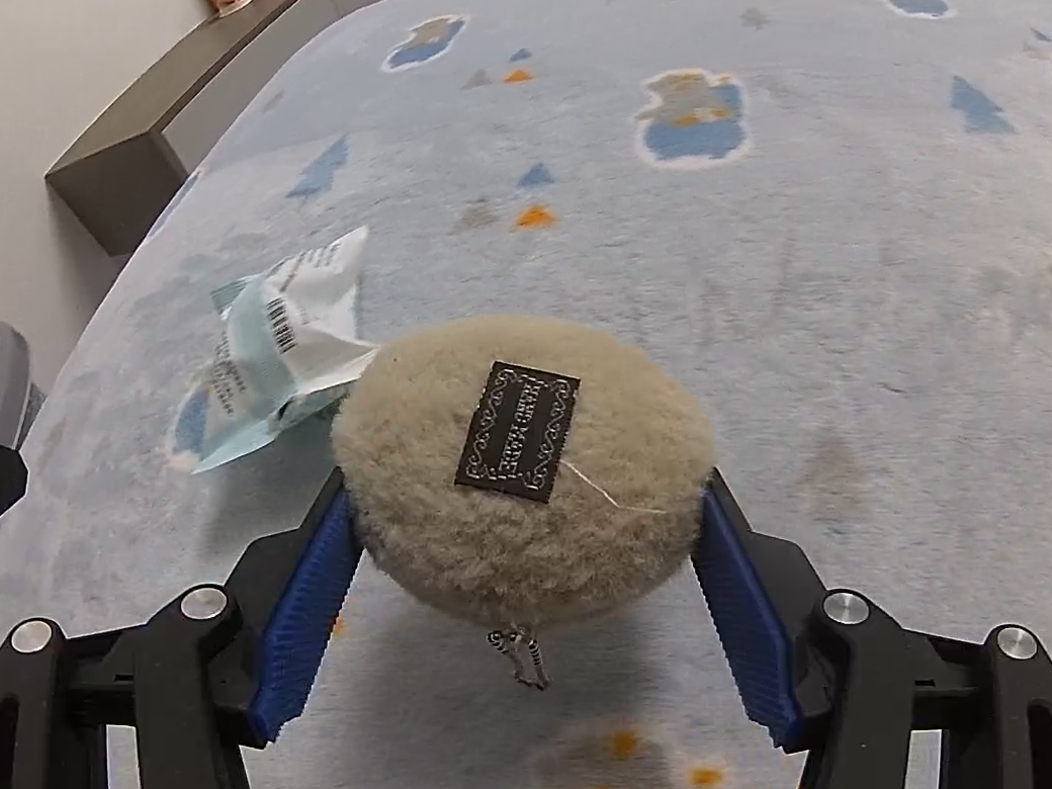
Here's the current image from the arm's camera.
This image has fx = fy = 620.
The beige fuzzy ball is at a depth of 9.6 cm.
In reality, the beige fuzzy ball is 6.6 cm wide.
